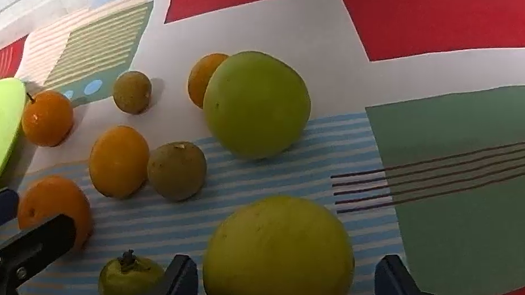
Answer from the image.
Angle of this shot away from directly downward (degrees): 40 degrees
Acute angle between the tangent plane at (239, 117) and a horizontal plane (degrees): 57 degrees
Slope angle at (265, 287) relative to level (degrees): 35 degrees
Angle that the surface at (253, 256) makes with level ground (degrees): 15 degrees
